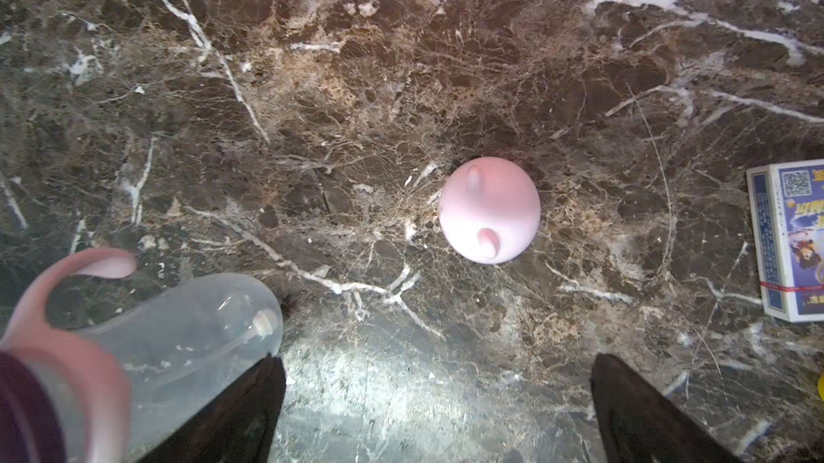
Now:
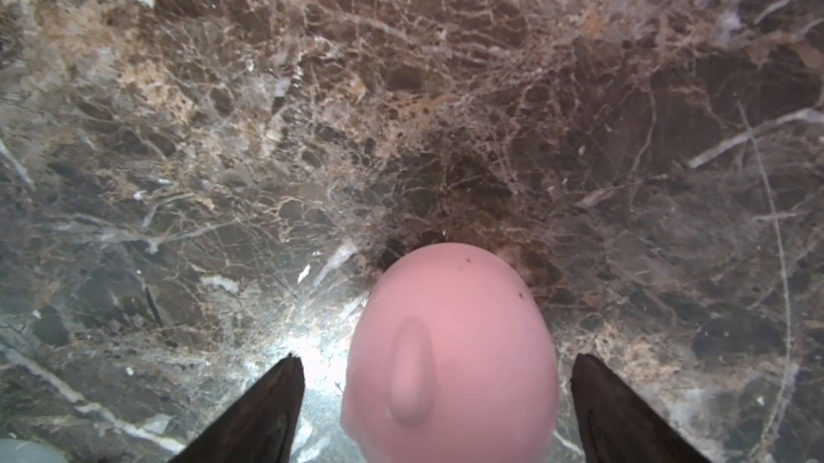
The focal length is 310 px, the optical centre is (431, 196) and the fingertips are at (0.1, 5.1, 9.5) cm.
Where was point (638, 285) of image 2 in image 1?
[585, 178]
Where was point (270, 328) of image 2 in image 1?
[389, 211]
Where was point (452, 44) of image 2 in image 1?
[484, 63]
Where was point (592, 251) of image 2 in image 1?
[559, 161]
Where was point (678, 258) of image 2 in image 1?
[605, 162]
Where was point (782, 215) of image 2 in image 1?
[656, 137]
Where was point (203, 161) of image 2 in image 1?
[358, 125]
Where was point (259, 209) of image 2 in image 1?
[386, 147]
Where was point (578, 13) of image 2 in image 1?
[544, 46]
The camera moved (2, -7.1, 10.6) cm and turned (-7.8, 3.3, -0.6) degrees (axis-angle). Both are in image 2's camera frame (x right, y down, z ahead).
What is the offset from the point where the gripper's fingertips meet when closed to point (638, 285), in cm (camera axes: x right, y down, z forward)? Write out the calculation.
Same point in image 1: (585, 178)
Lens distortion: small
Without the rotation = (585, 178) rotated by (7.8, -3.3, 0.6) degrees = (566, 138)
Disparity in y = 138 - 285 = -147 px
Pixels from centre = 138 - 196 = -58 px
Depth = (focal length * move down - pixels from centre * move ahead) / disparity = (310 * (-7.1) - (-58) * 10.6) / (-147) = (-2201 - (-614.8)) / (-147) = -1586.2 / (-147) = 10.8 cm
Right of the camera ≈ 7.3 cm
Down from the camera ≈ 2.9 cm
From the fingertips = (right, down, depth) - fingertips = (7.3, 2.9, 10.8) - (0.1, 5.1, 9.5) = (7.2, -2.2, 1.3) cm
Is that point where the fingertips would close? no
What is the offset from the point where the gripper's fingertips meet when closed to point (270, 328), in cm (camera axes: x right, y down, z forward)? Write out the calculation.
Same point in image 1: (389, 211)
Lens distortion: small
Without the rotation = (389, 211) rotated by (7.8, -3.3, 0.6) degrees = (371, 168)
Disparity in y = 168 - 328 = -160 px
Pixels from centre = 168 - 196 = -28 px
Depth = (focal length * move down - pixels from centre * move ahead) / disparity = (310 * (-7.1) - (-28) * 10.6) / (-160) = (-2201 - (-296.8)) / (-160) = -1904.2 / (-160) = 11.9 cm
Right of the camera ≈ -6.2 cm
Down from the camera ≈ 4.7 cm
From the fingertips = (right, down, depth) - fingertips = (-6.2, 4.7, 11.9) - (0.1, 5.1, 9.5) = (-6.3, -0.4, 2.4) cm
Is that point where the fingertips would close? no
